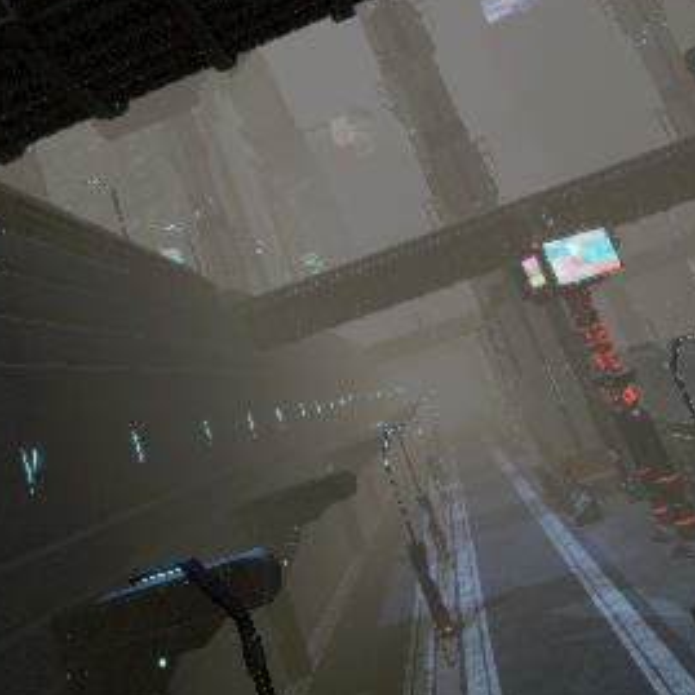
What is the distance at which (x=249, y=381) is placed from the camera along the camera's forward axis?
33.0 m

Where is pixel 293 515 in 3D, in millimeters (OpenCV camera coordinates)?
(-1765, 4678, 25056)

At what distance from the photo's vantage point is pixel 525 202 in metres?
35.2

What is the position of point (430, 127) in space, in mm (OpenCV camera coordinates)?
(4365, -12252, 45510)

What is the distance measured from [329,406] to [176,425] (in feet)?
104

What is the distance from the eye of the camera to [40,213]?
18979mm

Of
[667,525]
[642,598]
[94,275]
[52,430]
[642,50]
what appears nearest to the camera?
[52,430]

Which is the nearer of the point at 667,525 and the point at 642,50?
the point at 667,525

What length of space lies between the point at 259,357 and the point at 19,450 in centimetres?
2265

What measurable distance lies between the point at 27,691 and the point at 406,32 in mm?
41460

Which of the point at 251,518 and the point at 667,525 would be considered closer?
the point at 251,518

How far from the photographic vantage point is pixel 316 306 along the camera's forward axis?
35.6 meters

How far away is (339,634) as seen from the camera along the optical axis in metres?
28.8

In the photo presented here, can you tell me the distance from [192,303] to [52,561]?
15378mm

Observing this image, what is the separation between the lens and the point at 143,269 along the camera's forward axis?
25398 mm

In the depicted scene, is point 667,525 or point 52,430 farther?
point 667,525

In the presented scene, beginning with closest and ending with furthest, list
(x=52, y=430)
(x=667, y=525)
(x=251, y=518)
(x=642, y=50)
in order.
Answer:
(x=52, y=430)
(x=251, y=518)
(x=667, y=525)
(x=642, y=50)

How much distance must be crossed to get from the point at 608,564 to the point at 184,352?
14.0m

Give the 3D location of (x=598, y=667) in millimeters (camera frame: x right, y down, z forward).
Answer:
(4946, 6415, 19615)

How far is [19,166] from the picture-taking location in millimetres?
41554

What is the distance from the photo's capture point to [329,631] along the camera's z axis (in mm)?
29565

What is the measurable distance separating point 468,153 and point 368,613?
25.2 metres

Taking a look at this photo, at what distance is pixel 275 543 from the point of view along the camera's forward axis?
2502 centimetres
